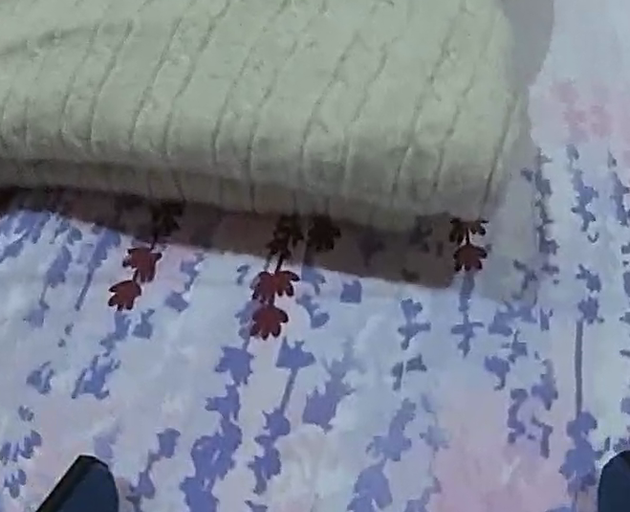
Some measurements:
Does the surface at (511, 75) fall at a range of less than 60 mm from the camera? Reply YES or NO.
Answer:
NO
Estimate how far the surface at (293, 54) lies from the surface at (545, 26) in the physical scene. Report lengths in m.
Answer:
They're about 0.130 m apart.
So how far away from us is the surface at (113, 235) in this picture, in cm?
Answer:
Roughly 15.2 cm from the viewpoint.
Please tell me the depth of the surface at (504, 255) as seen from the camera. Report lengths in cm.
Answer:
Close to 14.1 cm.
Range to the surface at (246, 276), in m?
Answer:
0.143 m.
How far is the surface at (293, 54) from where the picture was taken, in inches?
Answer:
It's roughly 5.1 in from the lens.
